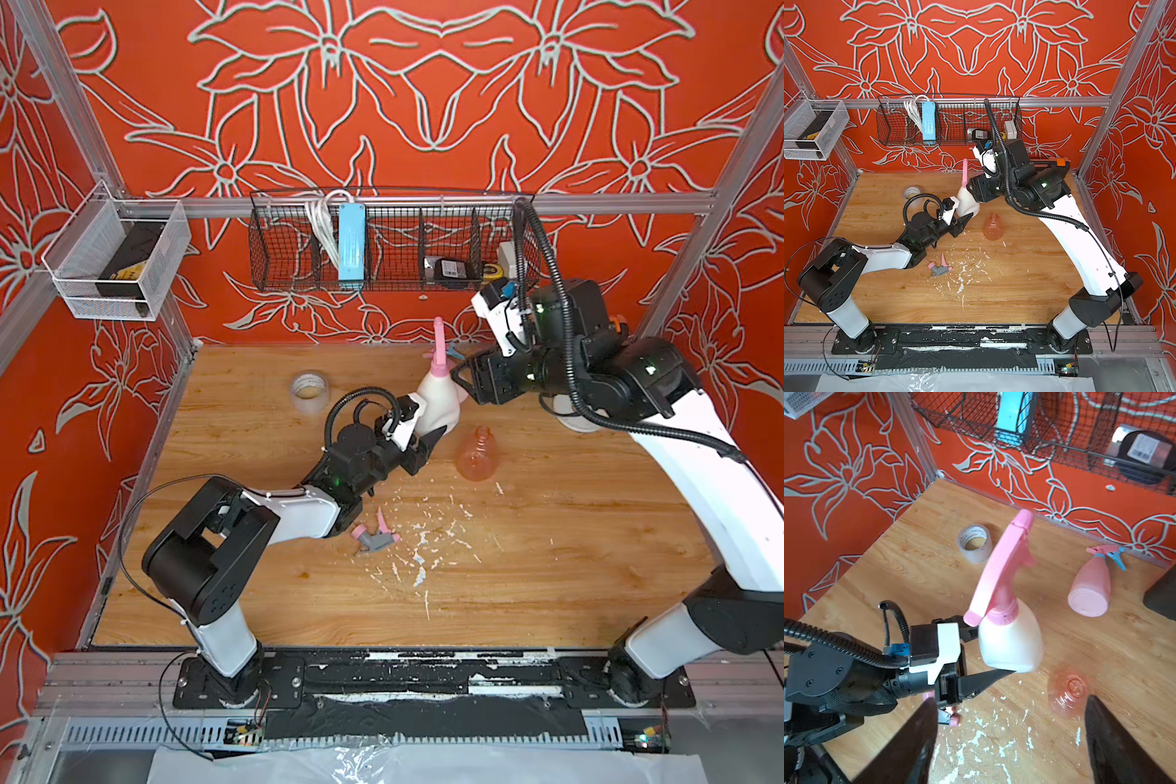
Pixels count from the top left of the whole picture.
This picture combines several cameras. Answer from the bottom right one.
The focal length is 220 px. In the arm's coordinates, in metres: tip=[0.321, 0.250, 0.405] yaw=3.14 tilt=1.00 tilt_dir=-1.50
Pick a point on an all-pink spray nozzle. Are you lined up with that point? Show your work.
All-pink spray nozzle: pixel (1004, 568)
Going straight down, the gripper lands at: (1037, 718)
Gap right in the picture ≈ -0.009 m
Gap up in the picture ≈ 0.083 m
Picture right, in the arm's axes = (cos(yaw), sin(yaw)) = (cos(3.14), sin(3.14)) = (-1.000, 0.002)
Picture up, in the arm's axes = (-sin(yaw), cos(yaw)) = (-0.002, -1.000)
Move = gap right × picture right + gap up × picture up = -0.009 × (-1.000, 0.002) + 0.083 × (-0.002, -1.000) = (0.009, -0.083) m
New position = tip + move = (0.321, 0.250) + (0.009, -0.083) = (0.330, 0.167) m
Distance to move = √(0.009² + (-0.083)²) = 0.083 m
Lined up (within 0.02 m)? 0.083 ≥ 0.02, so no
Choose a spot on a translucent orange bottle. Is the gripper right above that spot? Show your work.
Translucent orange bottle: pixel (1074, 692)
Going straight down, the gripper lands at: (1037, 718)
Gap right in the picture ≈ 0.078 m
Gap up in the picture ≈ 0.042 m
Picture right, in the arm's axes = (cos(yaw), sin(yaw)) = (cos(3.14), sin(3.14)) = (-1.000, 0.002)
Picture up, in the arm's axes = (-sin(yaw), cos(yaw)) = (-0.002, -1.000)
Move = gap right × picture right + gap up × picture up = 0.078 × (-1.000, 0.002) + 0.042 × (-0.002, -1.000) = (-0.078, -0.042) m
New position = tip + move = (0.321, 0.250) + (-0.078, -0.042) = (0.243, 0.208) m
Distance to move = √((-0.078)² + (-0.042)²) = 0.089 m
Lined up (within 0.02 m)? 0.089 ≥ 0.02, so no
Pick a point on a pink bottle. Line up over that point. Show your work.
Pink bottle: pixel (1090, 588)
Going straight down, the gripper lands at: (1037, 718)
Gap right in the picture ≈ 0.122 m
Gap up in the picture ≈ 0.214 m
Picture right, in the arm's axes = (cos(yaw), sin(yaw)) = (cos(3.14), sin(3.14)) = (-1.000, 0.002)
Picture up, in the arm's axes = (-sin(yaw), cos(yaw)) = (-0.002, -1.000)
Move = gap right × picture right + gap up × picture up = 0.122 × (-1.000, 0.002) + 0.214 × (-0.002, -1.000) = (-0.122, -0.214) m
New position = tip + move = (0.321, 0.250) + (-0.122, -0.214) = (0.199, 0.036) m
Distance to move = √((-0.122)² + (-0.214)²) = 0.246 m
Already lined up (within 0.02 m)? 0.246 ≥ 0.02, so no
